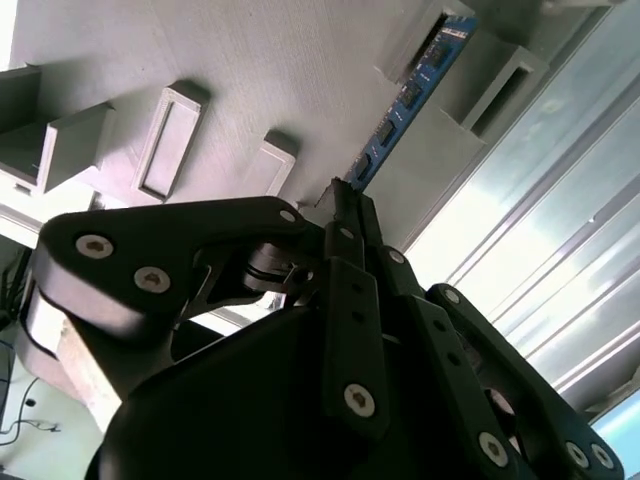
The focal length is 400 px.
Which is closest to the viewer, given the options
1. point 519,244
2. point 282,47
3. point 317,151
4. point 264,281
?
point 264,281

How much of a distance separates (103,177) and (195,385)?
0.18 m

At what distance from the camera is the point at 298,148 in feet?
0.63

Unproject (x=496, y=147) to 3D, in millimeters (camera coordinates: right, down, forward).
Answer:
(86, -43, 192)

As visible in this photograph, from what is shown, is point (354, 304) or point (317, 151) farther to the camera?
point (317, 151)

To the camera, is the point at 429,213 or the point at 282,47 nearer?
the point at 282,47

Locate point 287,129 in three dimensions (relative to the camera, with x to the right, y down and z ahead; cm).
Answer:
(-1.5, -5.0, 18.7)

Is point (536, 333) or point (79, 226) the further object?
point (536, 333)

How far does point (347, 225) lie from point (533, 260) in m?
0.15

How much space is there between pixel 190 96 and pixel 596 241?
223mm

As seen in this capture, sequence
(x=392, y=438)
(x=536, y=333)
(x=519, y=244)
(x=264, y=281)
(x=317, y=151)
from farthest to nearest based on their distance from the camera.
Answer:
1. (x=536, y=333)
2. (x=519, y=244)
3. (x=317, y=151)
4. (x=264, y=281)
5. (x=392, y=438)

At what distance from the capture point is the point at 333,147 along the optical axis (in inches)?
7.49

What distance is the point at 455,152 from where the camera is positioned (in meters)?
0.19

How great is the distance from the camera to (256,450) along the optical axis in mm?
58

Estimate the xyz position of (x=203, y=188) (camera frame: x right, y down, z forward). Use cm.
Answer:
(-6.0, -2.5, 20.4)

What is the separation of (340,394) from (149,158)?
159mm

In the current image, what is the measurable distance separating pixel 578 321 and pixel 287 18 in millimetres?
238

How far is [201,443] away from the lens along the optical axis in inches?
2.20

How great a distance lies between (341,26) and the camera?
0.16 meters

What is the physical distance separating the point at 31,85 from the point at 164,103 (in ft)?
0.21

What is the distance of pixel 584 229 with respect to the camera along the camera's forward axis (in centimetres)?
21.2

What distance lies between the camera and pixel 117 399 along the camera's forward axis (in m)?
0.06

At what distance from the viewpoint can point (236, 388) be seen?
6.6 cm
